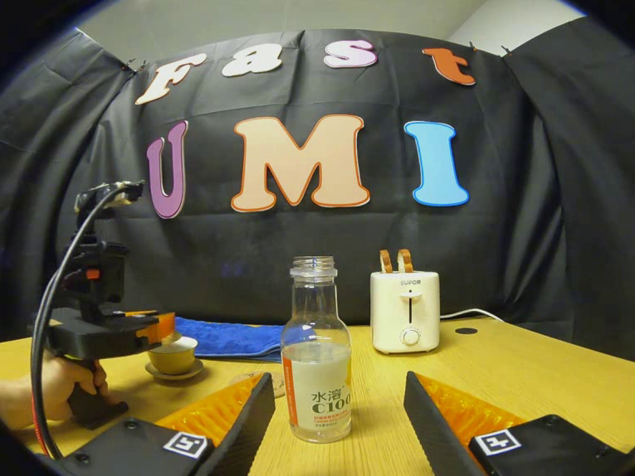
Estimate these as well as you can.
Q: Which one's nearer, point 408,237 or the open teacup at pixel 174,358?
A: The open teacup at pixel 174,358
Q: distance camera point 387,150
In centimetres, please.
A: Approx. 69 centimetres
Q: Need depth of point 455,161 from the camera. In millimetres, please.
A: Approx. 670 millimetres
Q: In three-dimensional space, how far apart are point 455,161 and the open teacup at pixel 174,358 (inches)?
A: Approx. 33 inches
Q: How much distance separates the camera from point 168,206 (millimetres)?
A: Approx. 699 millimetres
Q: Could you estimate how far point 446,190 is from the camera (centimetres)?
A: Approx. 66 centimetres
